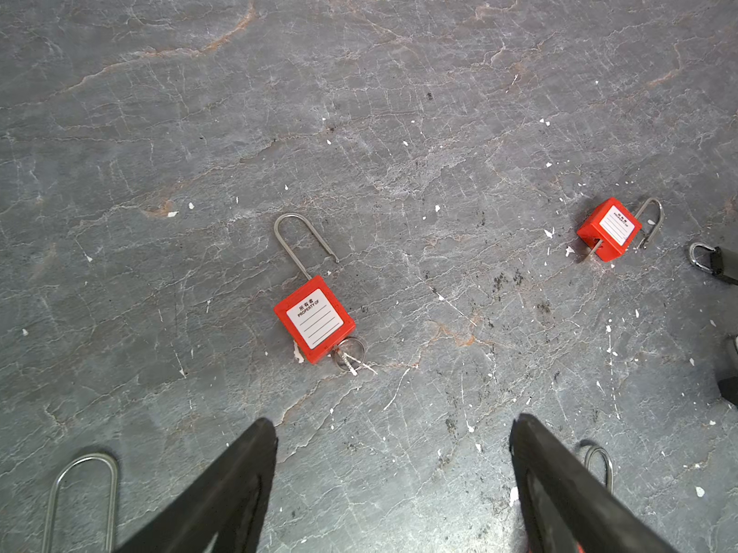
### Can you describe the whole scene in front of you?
You are looking down at a dark grey, marble-patterned surface with pale flecks and brownish veins. Red padlocks with metal shackles are spread across it, two of them clearly showing white labels, and some dark objects sit at the right edge. Your two dark gripper fingers reach in from the bottom.

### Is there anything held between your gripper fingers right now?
No, your fingers are open and nothing appears to be held between them.

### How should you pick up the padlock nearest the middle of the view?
Close your fingers on opposite sides of its solid body rather than on the thin metal shackle, and lift it gently so the key ring comes along.

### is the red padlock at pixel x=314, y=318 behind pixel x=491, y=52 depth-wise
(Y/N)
N

